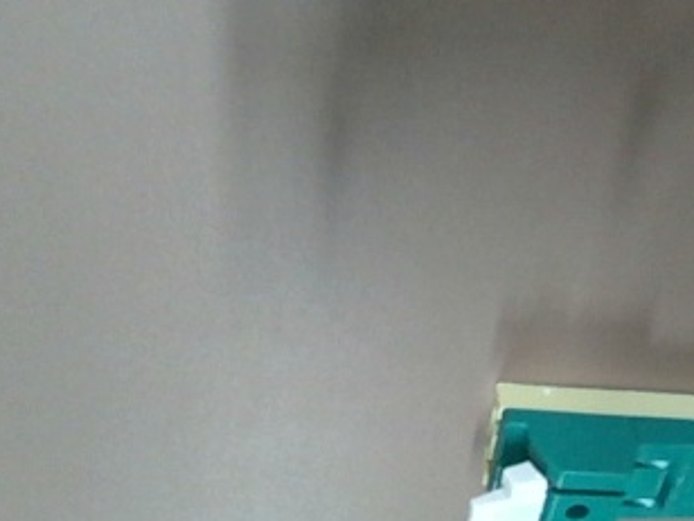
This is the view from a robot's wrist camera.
(1) Can you tell how far the load switch located at (638, 465) is from the camera? [cm] Tell me briefly.
Solution: The depth is 32.1 cm.
(2) Can you estimate how far the load switch located at (638, 465) is from pixel (496, 82)? [cm] Tell me briefly.
Solution: About 15.7 cm apart.
(3) What's the length of the vector from pixel (406, 292) to pixel (294, 283)? [cm] Tell me briefly.
Solution: ~4.1 cm
(4) Is pixel (280, 34) or is pixel (294, 283) the farther one from the camera? Tell me briefly.
Solution: Pixel (294, 283) is farther.
(5) I need to know if pixel (496, 82) is closer than 50 cm to the camera. Answer yes or no.
Solution: Yes.
(6) Compute the norm of the vector from pixel (210, 197) to pixel (656, 271). [cm] Tell me briefly.
Solution: Approximately 16.1 cm.
